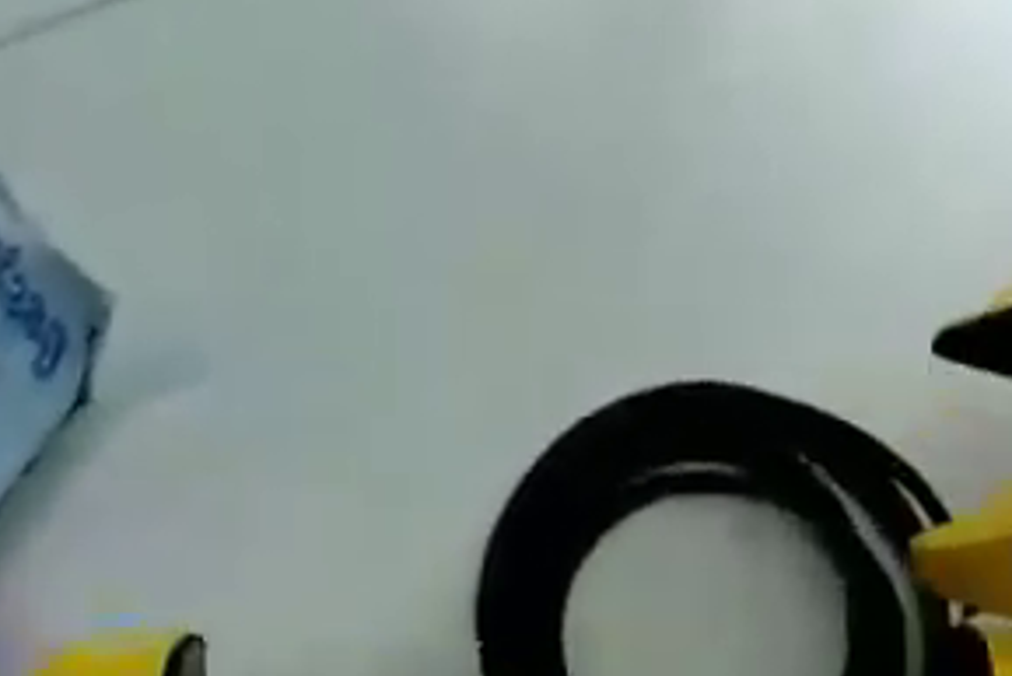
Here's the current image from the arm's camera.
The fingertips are 24 millimeters off the table.
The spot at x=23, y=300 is 19 millimeters above the table.
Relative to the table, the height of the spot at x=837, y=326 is 0 millimeters.
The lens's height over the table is 154 millimeters.
